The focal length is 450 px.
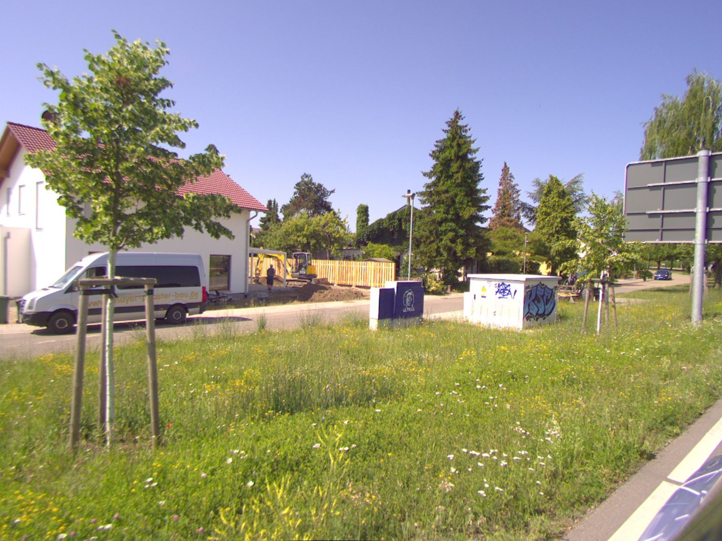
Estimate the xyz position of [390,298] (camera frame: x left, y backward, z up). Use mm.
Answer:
(-968, -15058, -911)

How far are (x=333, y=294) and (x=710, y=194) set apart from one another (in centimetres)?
1821

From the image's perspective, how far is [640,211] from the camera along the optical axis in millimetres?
14519

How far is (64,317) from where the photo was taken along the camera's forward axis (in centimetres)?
1342

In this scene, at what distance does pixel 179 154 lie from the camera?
4.21m

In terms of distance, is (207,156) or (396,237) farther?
(396,237)

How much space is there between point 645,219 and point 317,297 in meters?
17.2

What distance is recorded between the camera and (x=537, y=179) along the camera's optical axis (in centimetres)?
5390

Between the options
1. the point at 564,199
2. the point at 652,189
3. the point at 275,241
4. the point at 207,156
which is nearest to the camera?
the point at 207,156

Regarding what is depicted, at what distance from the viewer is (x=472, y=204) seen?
1345 inches

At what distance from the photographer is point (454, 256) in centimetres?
3397

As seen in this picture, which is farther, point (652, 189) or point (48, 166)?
point (652, 189)

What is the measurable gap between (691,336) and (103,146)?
10.7m

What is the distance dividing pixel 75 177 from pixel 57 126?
0.49 meters

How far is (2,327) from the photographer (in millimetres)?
14438

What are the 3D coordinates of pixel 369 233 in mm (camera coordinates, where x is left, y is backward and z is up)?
(-767, -42847, 3423)

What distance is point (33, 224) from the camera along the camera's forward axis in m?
20.7

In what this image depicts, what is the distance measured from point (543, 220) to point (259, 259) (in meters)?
30.9

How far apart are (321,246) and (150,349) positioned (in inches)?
1116

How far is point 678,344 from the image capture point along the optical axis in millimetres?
8212

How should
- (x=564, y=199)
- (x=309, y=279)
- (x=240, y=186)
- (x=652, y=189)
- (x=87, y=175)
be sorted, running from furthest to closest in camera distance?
(x=564, y=199)
(x=309, y=279)
(x=240, y=186)
(x=652, y=189)
(x=87, y=175)

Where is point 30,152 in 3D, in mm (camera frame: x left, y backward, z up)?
(3265, -4222, 1121)

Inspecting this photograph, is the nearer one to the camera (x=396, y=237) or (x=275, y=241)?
(x=275, y=241)
